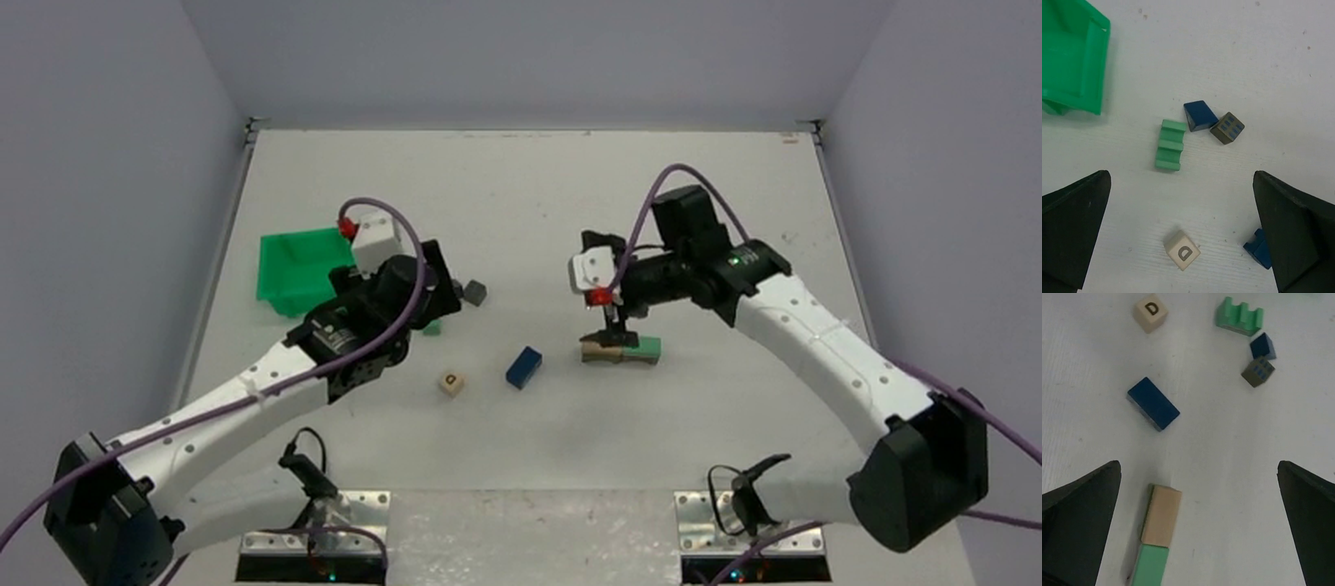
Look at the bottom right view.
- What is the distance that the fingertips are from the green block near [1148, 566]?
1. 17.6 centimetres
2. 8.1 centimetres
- 1
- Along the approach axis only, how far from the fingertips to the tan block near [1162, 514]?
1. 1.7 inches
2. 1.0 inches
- 2
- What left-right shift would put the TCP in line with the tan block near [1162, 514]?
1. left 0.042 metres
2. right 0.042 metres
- 1
